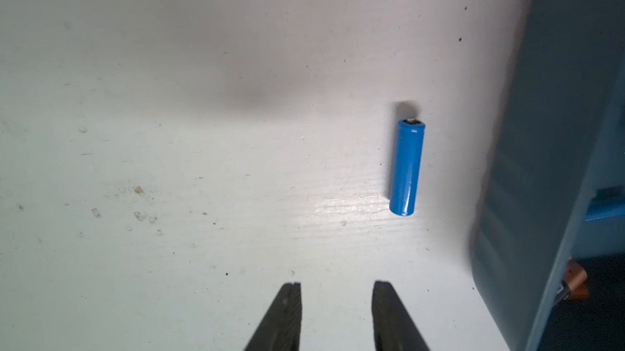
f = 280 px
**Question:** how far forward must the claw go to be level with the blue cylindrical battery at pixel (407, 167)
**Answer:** 5.7 cm

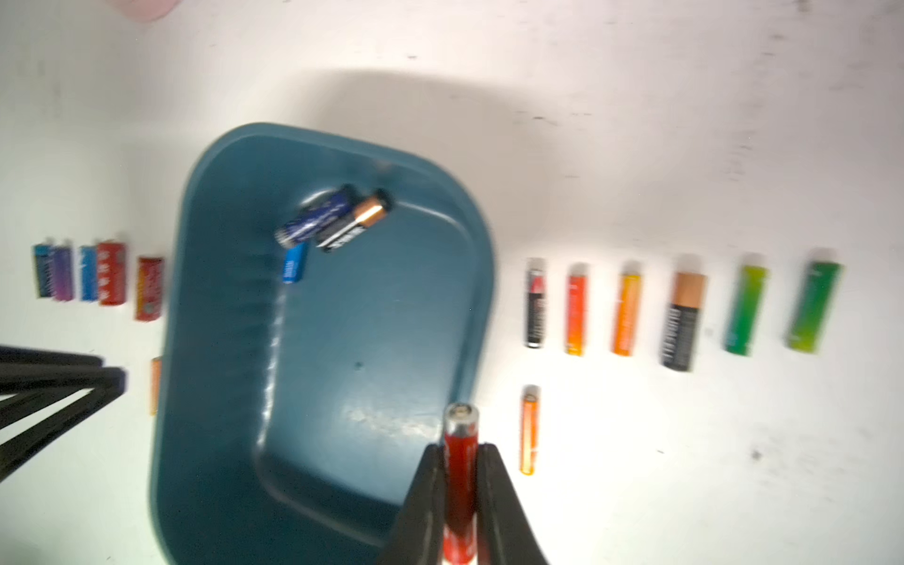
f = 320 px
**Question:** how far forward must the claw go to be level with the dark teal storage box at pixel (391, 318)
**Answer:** 11.1 cm

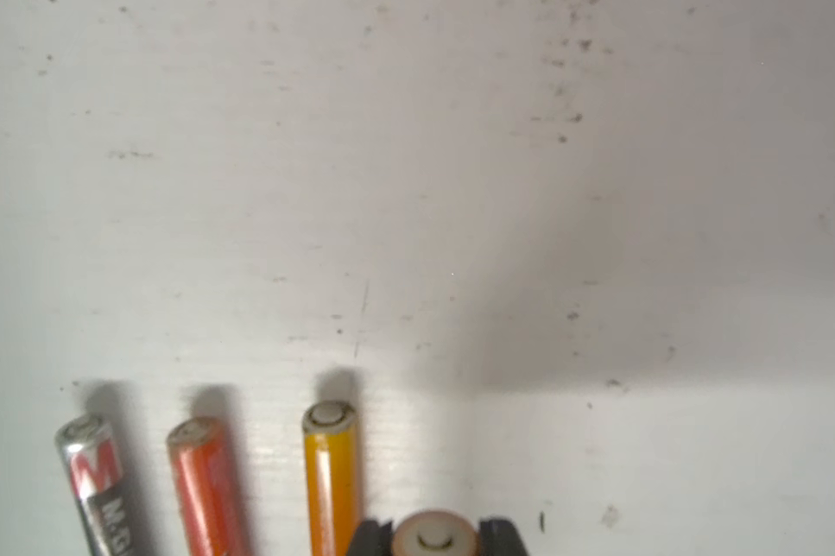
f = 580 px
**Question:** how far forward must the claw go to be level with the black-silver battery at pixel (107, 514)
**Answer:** 1.8 cm

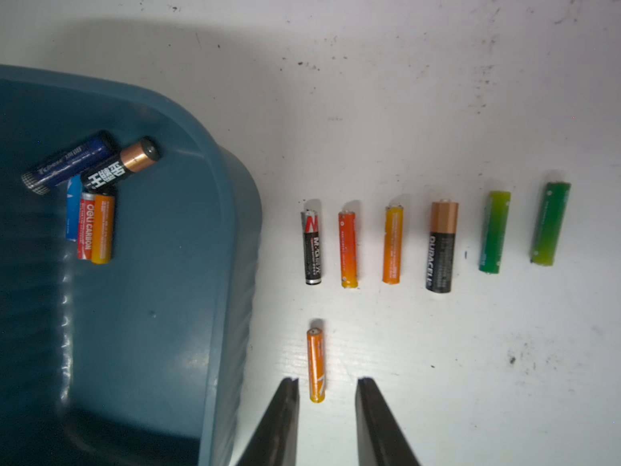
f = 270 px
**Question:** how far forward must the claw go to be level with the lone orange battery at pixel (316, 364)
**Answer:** 5.6 cm

